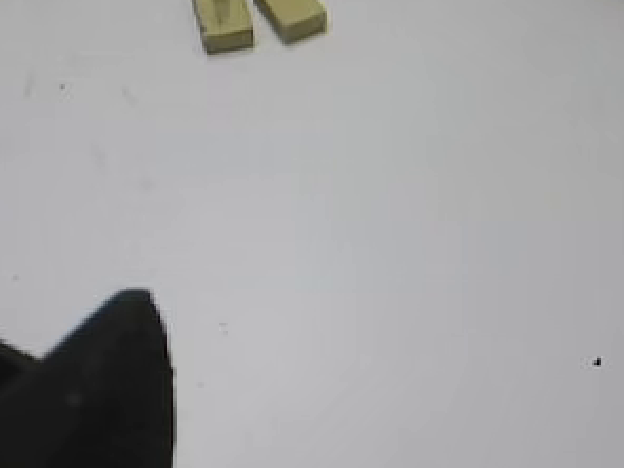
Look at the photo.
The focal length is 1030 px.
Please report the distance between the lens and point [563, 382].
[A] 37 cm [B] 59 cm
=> [A] 37 cm
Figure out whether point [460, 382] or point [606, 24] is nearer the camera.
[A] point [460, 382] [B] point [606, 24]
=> [A] point [460, 382]
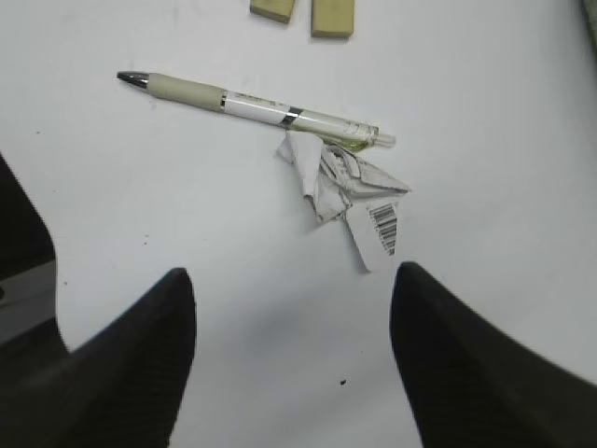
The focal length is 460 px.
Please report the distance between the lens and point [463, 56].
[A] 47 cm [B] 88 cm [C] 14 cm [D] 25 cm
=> [D] 25 cm
